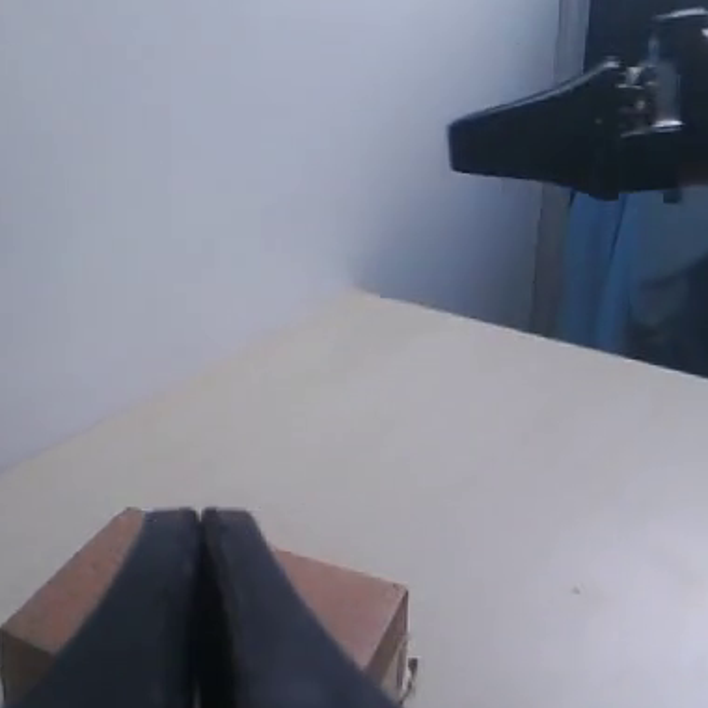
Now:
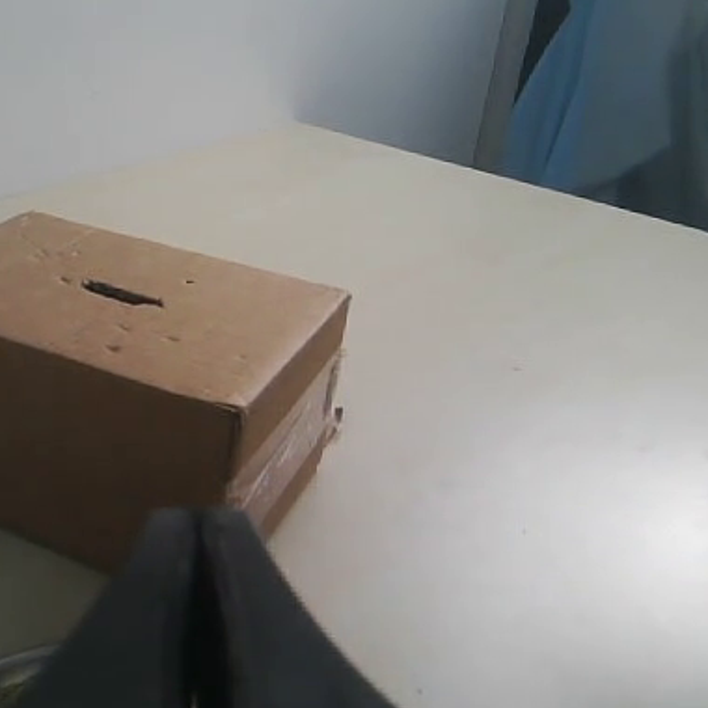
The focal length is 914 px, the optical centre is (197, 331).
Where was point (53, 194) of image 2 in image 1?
[139, 411]
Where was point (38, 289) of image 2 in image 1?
hidden
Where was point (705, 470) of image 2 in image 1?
out of view
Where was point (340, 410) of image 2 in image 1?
[415, 664]
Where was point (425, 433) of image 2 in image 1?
[497, 676]
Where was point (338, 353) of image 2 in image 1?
[404, 636]
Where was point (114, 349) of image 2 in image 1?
hidden
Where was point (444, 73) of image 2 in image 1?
[494, 209]
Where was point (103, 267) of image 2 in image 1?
hidden
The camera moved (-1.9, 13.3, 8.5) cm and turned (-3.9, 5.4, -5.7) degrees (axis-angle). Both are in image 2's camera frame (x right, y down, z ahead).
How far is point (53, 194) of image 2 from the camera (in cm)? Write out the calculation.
Match in image 1: (139, 411)
Lens distortion: small
Without the rotation = (139, 411) rotated by (3.9, -5.4, 5.7) degrees = (48, 339)
Disparity in y = 339 - 194 = 145 px
Pixels from centre = 339 - 331 = 8 px
Depth = (focal length * move down - pixels from centre * move ahead) / disparity = (914 * 13.3 - 8 * 8.5) / 145 = (12156.2 - 68) / 145 = 12088.2 / 145 = 83.4 cm
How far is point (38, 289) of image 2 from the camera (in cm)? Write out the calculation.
Match in image 1: hidden, so can't triangulate
Estimated depth ≈ 42.5 cm
